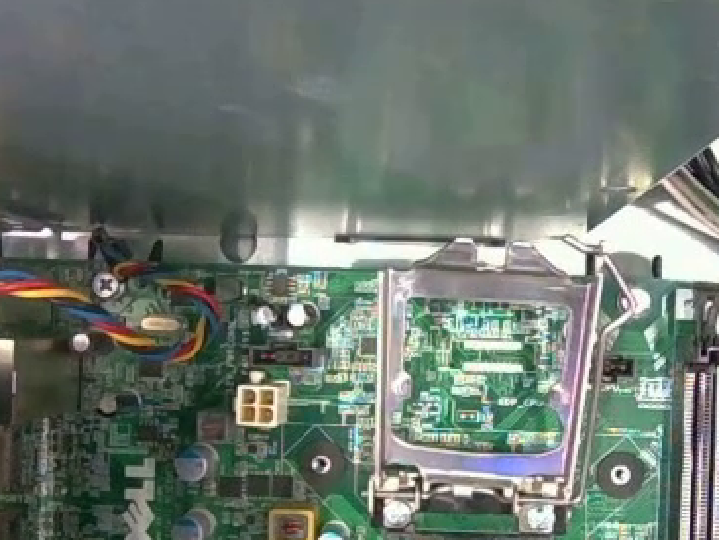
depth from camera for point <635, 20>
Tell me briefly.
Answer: From the viewpoint of this photo, point <635, 20> is 6.1 cm away.
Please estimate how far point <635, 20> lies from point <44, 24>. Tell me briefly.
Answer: The estimated distance from point <44, 24> to point <635, 20> is 4.9 cm.
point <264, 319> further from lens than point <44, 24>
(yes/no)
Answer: Yes.
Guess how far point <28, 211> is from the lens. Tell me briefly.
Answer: From the lens, point <28, 211> is about 18.4 cm away.
